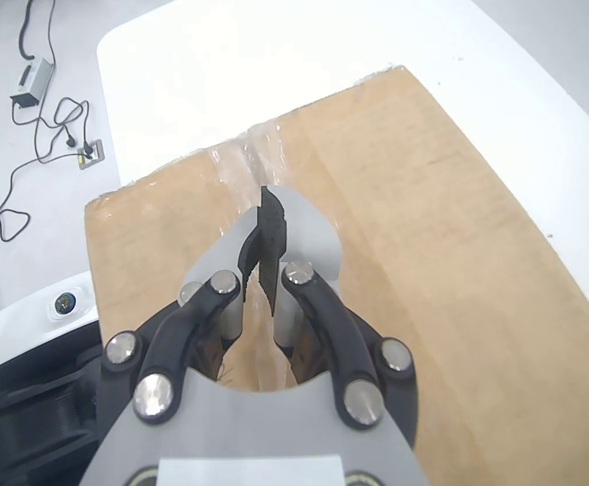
measured depth of pixel (x=270, y=353) = 14 centimeters
measured depth of pixel (x=87, y=124) = 111 centimeters
measured depth of pixel (x=175, y=185) = 17 centimeters
measured depth of pixel (x=19, y=143) = 111 centimeters
measured depth of pixel (x=148, y=33) = 42 centimeters
measured depth of pixel (x=474, y=216) = 15 centimeters
